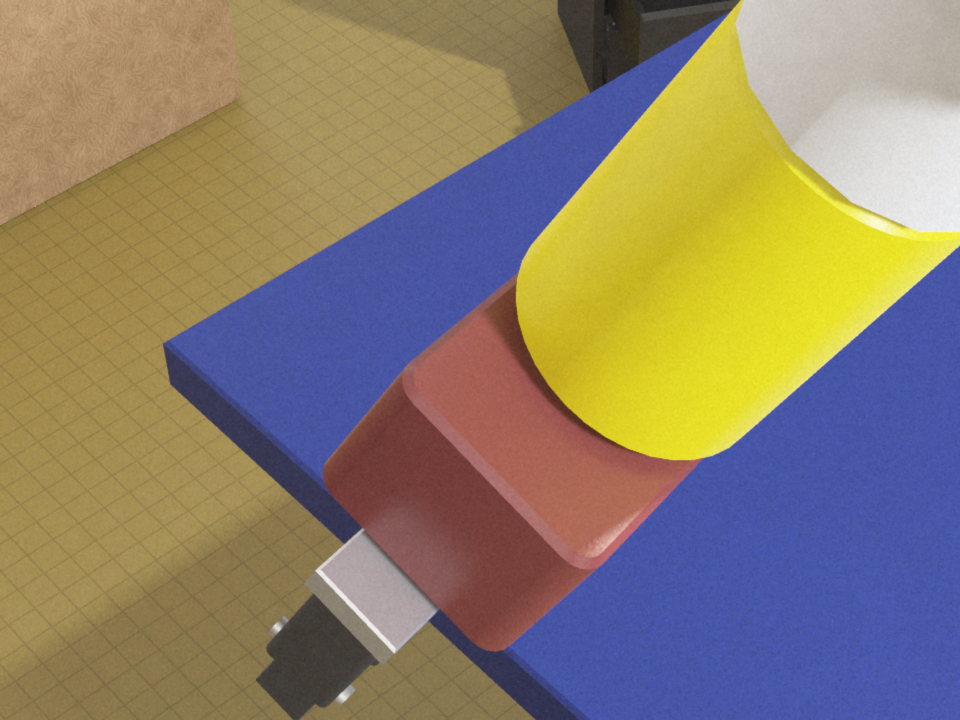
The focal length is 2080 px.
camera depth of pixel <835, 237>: 295 mm
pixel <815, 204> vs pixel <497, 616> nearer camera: pixel <815, 204>
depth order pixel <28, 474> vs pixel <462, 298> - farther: pixel <28, 474>
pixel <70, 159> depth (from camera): 2060 mm
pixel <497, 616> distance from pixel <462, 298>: 585 mm
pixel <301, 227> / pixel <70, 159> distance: 241 mm
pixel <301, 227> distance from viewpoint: 2038 mm
